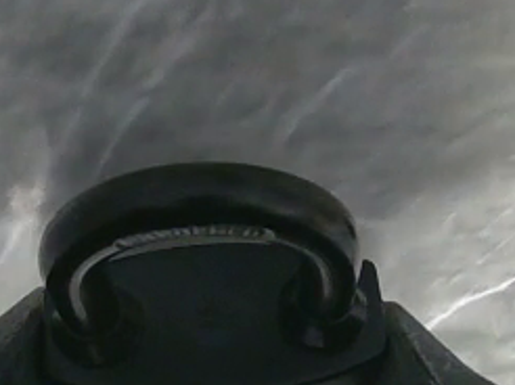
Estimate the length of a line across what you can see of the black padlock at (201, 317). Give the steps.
Actual size ≈ 5.1 cm
Edge pixels: (46, 326), (381, 308)
Size in the image = sqrt((381 - 46)^2 + (326 - 308)^2) = 335 px
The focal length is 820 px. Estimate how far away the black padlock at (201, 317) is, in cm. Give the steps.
Distance = focal length * actual size / size in the image = 820 * 5.1 / 335 = 12.5 cm
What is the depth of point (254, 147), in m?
0.150
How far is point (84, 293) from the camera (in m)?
0.109
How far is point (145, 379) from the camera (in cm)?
11.4
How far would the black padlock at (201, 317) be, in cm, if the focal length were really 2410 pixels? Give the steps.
Distance = focal length * actual size / size in the image = 2410 * 5.1 / 335 = 36.7 cm
